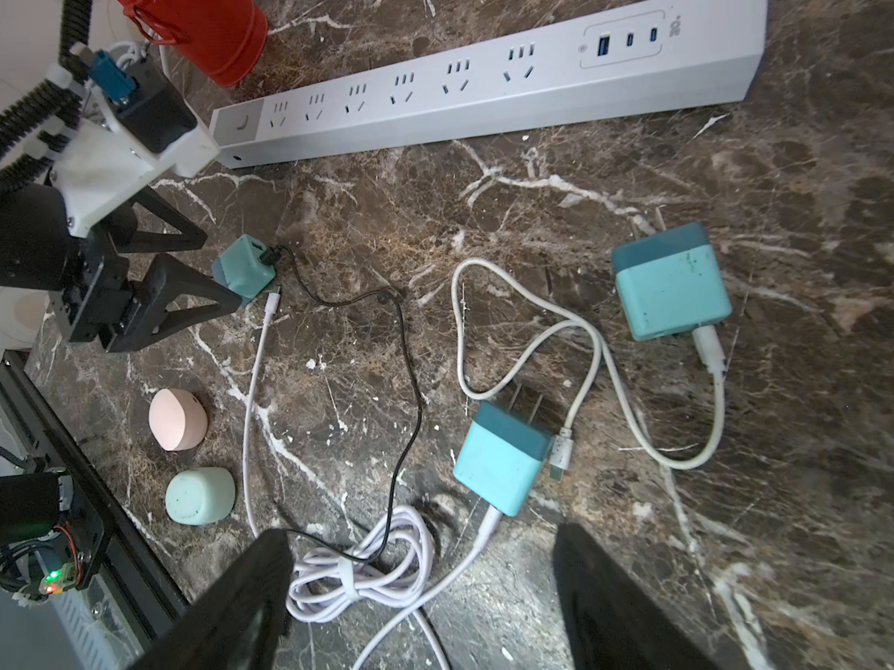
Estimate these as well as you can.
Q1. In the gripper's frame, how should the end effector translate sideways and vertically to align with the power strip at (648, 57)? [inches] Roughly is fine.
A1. right: 5 inches, up: 5 inches

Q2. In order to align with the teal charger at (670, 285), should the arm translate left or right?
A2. right

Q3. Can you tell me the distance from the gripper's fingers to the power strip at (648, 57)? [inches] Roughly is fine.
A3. 10 inches

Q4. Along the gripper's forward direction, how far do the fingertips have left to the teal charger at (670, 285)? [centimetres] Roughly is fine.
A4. 11 centimetres

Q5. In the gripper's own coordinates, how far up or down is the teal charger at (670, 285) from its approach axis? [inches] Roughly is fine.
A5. up: 1 inch

